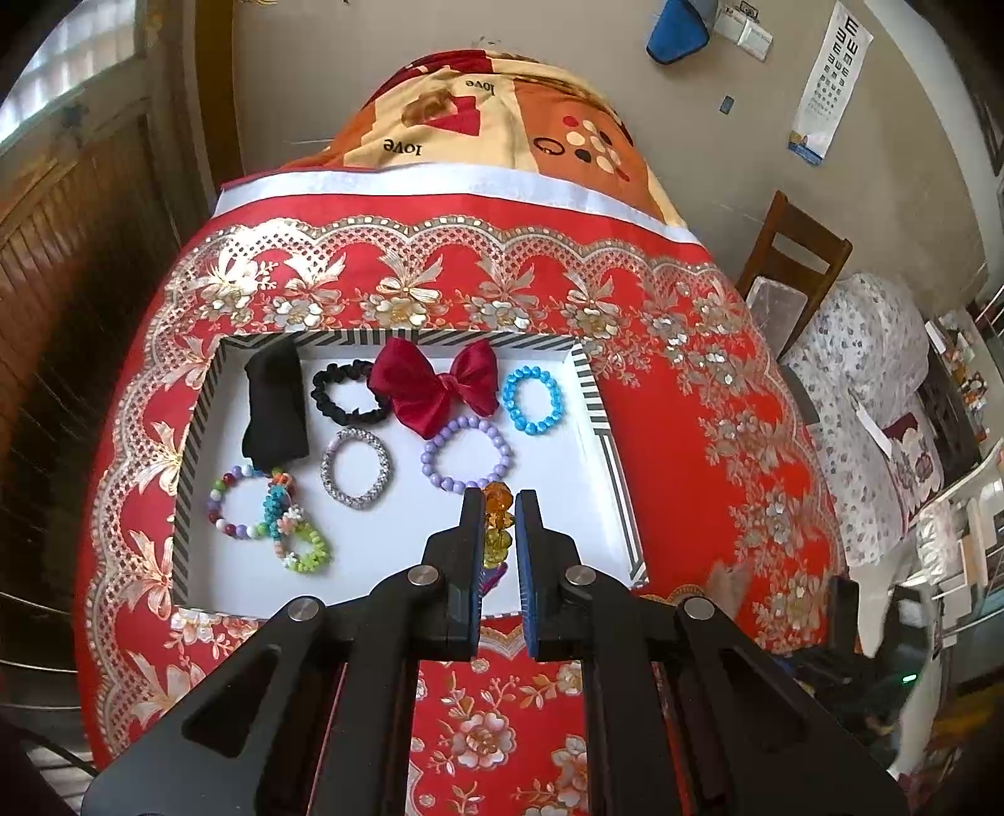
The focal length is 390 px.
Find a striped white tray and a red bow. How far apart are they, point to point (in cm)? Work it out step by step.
Striped white tray: pixel (573, 471), depth ≈ 31.7 cm
Red bow: pixel (420, 395), depth ≈ 30.1 cm
Offset in the image plane ≈ 13.9 cm
Depth offset = 31.7 - 30.1 = 1.6 cm
Straight-line distance = √(offset in the image plane² + depth offset²) = √(13.9² + 1.6²) = 14.0 cm
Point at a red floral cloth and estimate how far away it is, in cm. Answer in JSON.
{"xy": [716, 454], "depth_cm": 36.2}
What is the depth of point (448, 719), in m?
0.200
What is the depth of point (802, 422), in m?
0.425
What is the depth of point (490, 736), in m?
0.197
